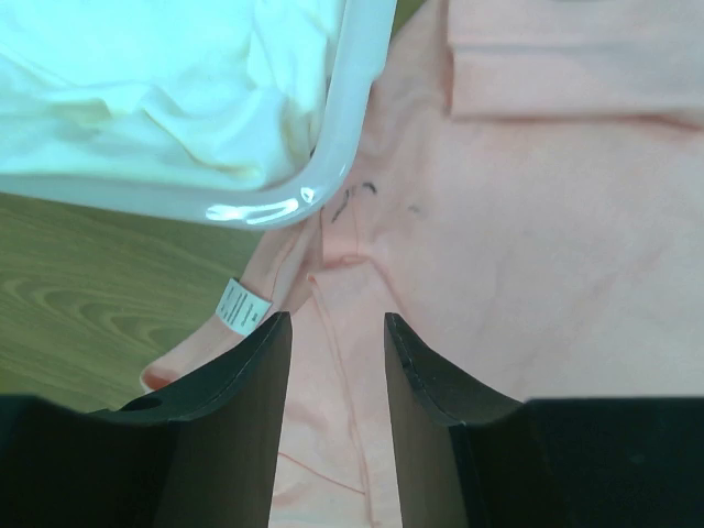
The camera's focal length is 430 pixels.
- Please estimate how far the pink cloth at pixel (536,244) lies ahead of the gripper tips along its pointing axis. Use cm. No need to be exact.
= 9
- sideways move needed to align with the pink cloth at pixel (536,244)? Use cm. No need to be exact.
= right 11
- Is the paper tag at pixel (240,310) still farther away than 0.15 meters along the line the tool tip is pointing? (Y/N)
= N
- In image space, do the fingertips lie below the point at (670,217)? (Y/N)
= Y
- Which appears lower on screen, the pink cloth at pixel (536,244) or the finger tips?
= the finger tips
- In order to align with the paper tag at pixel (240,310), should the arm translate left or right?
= left
